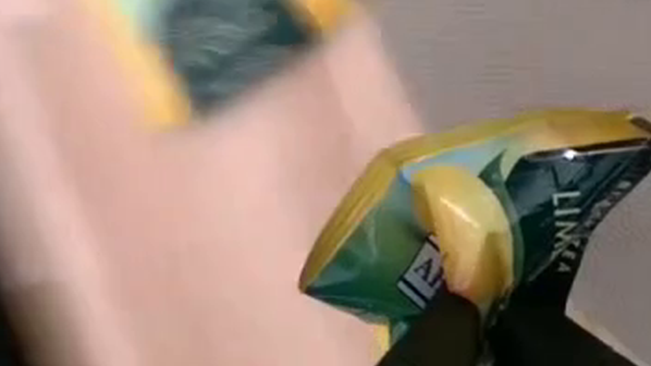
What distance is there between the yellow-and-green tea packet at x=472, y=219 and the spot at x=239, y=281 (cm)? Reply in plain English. Straight-line distance, the yellow-and-green tea packet at x=472, y=219 to the spot at x=239, y=281: 10.1 cm.
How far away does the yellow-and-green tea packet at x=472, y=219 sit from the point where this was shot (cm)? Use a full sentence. The camera depth at the yellow-and-green tea packet at x=472, y=219 is 9.0 cm.
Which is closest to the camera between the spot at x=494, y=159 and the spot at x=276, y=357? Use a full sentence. Of the spot at x=494, y=159 and the spot at x=276, y=357, the shallower in depth is the spot at x=494, y=159.
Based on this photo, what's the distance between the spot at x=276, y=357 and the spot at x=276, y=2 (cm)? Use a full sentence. distance from the spot at x=276, y=357 to the spot at x=276, y=2 is roughly 9.8 cm
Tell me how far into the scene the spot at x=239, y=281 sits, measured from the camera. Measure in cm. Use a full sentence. The distance between the lens and the spot at x=239, y=281 is 17.7 cm.
